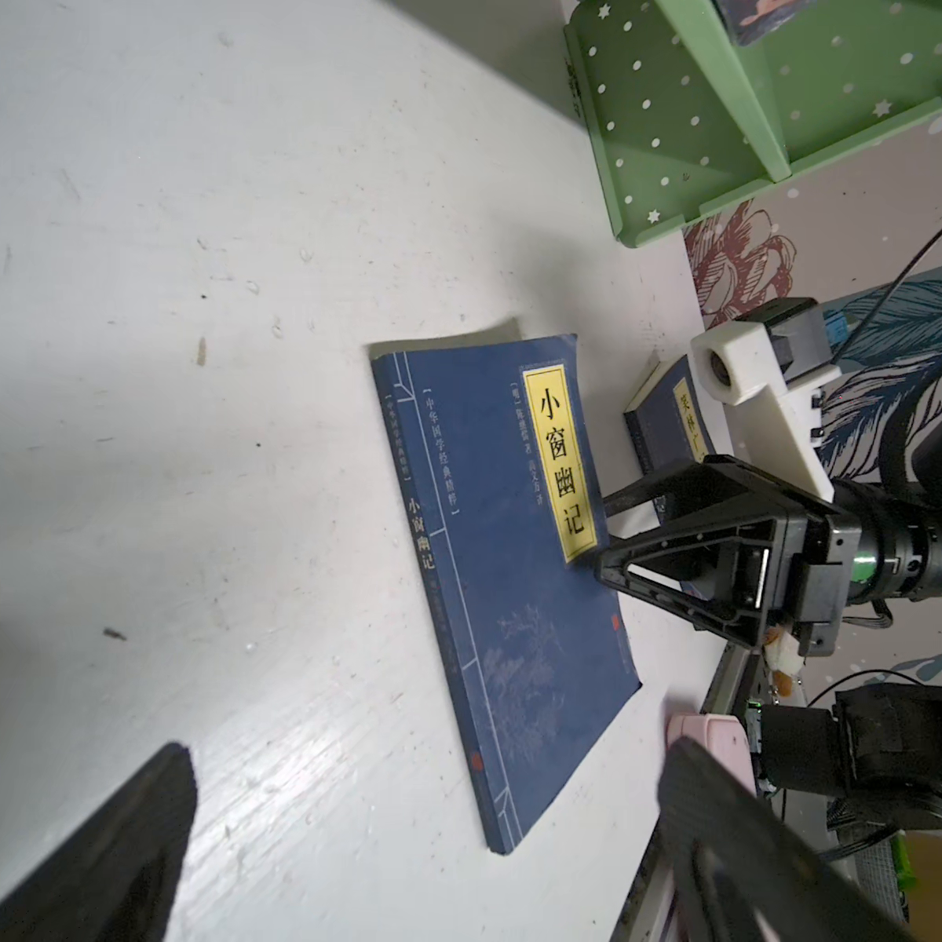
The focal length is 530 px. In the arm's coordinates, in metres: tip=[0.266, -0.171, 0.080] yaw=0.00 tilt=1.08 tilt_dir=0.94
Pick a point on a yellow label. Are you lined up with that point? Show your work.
Yellow label: pixel (545, 384)
Going straight down, the gripper lands at: (220, 729)
Gap right in the image ≈ 0.144 m
Gap up in the image ≈ 0.137 m
Image right, in the arm's axes = (cos(yaw), sin(yaw)) = (cos(0.00), sin(0.00)) = (1.000, 0.000)
Image up, in the arm's axes = (-sin(yaw), cos(yaw)) = (0.000, 1.000)
Move = gap right × image right + gap up × image up = 0.144 × (1.000, 0.000) + 0.137 × (0.000, 1.000) = (0.144, 0.137) m
Goal = tip + move = (0.266, -0.171) + (0.144, 0.137) = (0.410, -0.034) m
Distance to move = √(0.144² + 0.137²) = 0.199 m
Lined up (within 0.02 m)? 0.199 ≥ 0.02, so no
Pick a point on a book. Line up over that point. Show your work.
Book: pixel (483, 414)
Going straight down, the gripper lands at: (220, 729)
Gap right in the image ≈ 0.099 m
Gap up in the image ≈ 0.109 m
Image right, in the arm's axes = (cos(yaw), sin(yaw)) = (cos(0.00), sin(0.00)) = (1.000, 0.000)
Image up, in the arm's axes = (-sin(yaw), cos(yaw)) = (0.000, 1.000)
Move = gap right × image right + gap up × image up = 0.099 × (1.000, 0.000) + 0.109 × (0.000, 1.000) = (0.099, 0.109) m
Goal = tip + move = (0.266, -0.171) + (0.099, 0.109) = (0.365, -0.062) m
Distance to move = √(0.099² + 0.109²) = 0.147 m
Lined up before the move (within 0.02 m)? 0.147 ≥ 0.02, so no
